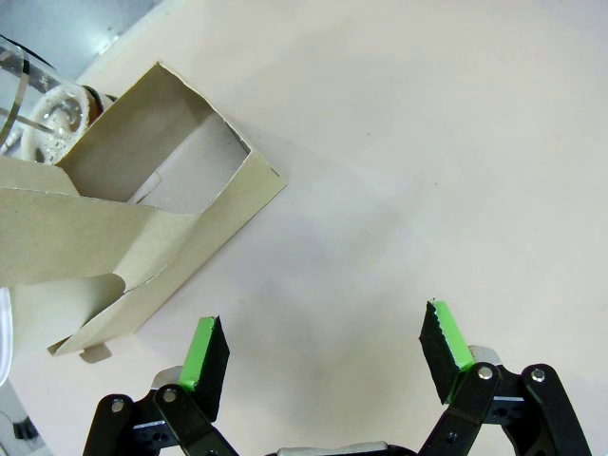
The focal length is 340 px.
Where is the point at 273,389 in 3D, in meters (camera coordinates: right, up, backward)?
(-0.023, -0.116, -0.237)

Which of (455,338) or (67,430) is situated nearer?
(455,338)

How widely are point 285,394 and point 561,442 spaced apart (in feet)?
0.676

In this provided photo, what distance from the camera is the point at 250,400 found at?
0.785 feet

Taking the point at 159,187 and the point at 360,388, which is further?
the point at 159,187

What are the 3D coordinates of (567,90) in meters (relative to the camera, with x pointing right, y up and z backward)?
(0.225, 0.122, -0.214)

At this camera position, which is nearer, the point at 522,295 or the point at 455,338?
the point at 455,338

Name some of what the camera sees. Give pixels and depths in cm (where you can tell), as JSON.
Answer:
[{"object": "brown cardboard carrier", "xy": [143, 218], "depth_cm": 13.7}, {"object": "clear glass jug", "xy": [44, 110]}]

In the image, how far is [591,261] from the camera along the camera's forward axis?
205 millimetres

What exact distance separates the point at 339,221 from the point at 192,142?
0.131 meters

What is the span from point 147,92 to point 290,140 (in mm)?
108

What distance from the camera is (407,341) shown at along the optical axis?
0.226 metres

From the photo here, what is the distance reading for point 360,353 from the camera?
0.230 meters

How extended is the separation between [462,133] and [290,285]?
6.59 inches

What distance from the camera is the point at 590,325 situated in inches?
7.95

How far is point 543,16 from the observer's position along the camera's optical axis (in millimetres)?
219

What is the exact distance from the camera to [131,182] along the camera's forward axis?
0.245m

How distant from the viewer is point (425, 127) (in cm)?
23.2
